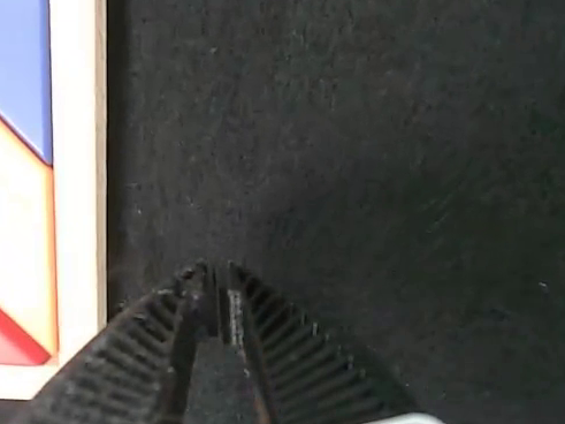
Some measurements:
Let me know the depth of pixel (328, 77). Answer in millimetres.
127 millimetres.
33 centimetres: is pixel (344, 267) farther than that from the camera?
No.
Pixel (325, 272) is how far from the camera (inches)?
5.4 inches.
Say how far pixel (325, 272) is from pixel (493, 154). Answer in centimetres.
5.1 centimetres.
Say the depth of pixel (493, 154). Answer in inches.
5.2 inches.
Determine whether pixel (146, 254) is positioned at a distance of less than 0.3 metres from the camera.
Yes.
